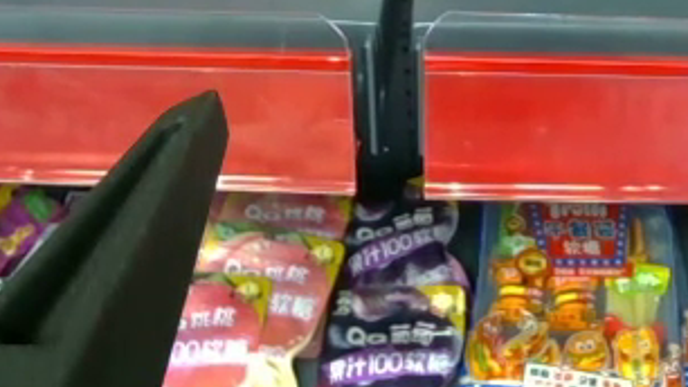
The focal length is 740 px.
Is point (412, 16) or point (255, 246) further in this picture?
point (255, 246)

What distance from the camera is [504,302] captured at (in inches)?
23.55

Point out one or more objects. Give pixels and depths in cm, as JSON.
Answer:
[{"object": "red strip", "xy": [641, 109], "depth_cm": 20.7}]

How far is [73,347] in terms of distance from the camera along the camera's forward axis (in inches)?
3.34

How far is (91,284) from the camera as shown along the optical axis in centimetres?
9.3

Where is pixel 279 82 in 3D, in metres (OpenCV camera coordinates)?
(-0.018, -0.033, 0.219)

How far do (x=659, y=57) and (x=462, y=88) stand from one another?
0.192 ft

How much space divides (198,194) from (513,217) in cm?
54.0

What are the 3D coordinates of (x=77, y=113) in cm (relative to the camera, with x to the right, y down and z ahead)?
(-7.9, -2.5, 23.8)

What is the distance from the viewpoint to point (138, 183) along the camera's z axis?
110 millimetres

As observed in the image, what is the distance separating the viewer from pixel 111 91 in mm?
231

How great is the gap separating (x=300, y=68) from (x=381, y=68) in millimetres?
23

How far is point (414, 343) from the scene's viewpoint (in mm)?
598

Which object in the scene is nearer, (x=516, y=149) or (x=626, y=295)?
(x=516, y=149)

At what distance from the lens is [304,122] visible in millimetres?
225

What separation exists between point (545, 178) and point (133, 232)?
0.506 ft

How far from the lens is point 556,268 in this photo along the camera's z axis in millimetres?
601

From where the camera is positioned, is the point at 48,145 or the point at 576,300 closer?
the point at 48,145
